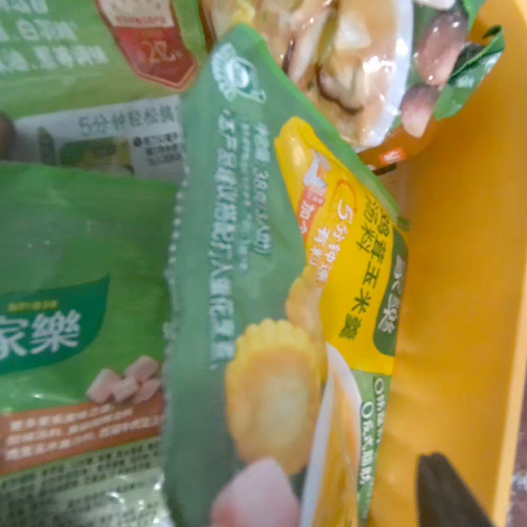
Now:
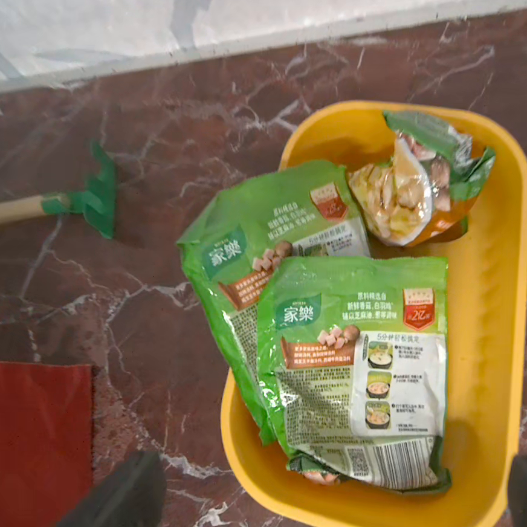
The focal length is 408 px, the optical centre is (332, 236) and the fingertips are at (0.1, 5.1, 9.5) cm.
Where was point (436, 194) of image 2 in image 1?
[416, 95]
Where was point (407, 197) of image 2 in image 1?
[349, 80]
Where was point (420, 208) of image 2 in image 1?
[373, 115]
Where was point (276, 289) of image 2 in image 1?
out of view
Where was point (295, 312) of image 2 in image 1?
[17, 333]
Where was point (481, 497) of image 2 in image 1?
out of view
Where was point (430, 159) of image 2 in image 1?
[440, 7]
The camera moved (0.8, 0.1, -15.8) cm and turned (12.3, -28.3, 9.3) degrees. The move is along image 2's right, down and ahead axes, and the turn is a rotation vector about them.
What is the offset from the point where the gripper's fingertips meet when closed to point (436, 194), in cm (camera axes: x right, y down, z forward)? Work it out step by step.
In image 1: (416, 95)
Lens distortion: small
With the camera's turn undone = (416, 95) rotated by (-12.3, 28.3, -9.3) degrees = (634, 135)
Parallax in x = 634 - 436 = 198 px
Pixels from centre = 634 - 332 = 302 px
Depth = (focal length * move right - pixels from centre * move ahead) / parallax = (408 * 0.8 - 302 * (-15.8)) / 198 = (326.4 - (-4771.6)) / 198 = 5098 / 198 = 25.7 cm
Right of the camera: about 6.6 cm
Down from the camera: about -2.5 cm
From the fingertips = (right, down, depth) - fingertips = (6.6, -2.5, 25.7) - (0.1, 5.1, 9.5) = (6.5, -7.6, 16.2) cm
Would closing now pinch that exact spot? no
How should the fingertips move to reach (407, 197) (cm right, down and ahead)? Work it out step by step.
In image 1: (349, 80)
Lens distortion: small
With the camera's turn undone = (349, 80) rotated by (-12.3, 28.3, -9.3) degrees = (543, 143)
Parallax in x = 543 - 407 = 136 px
Pixels from centre = 543 - 332 = 211 px
Depth = (focal length * move right - pixels from centre * move ahead) / parallax = (408 * 0.8 - 211 * (-15.8)) / 136 = (326.4 - (-3333.8)) / 136 = 3660.2 / 136 = 26.9 cm
Right of the camera: about 4.9 cm
Down from the camera: about -2.3 cm
From the fingertips = (right, down, depth) - fingertips = (4.9, -2.3, 26.9) - (0.1, 5.1, 9.5) = (4.8, -7.4, 17.4) cm
Would closing now pinch that exact spot? no
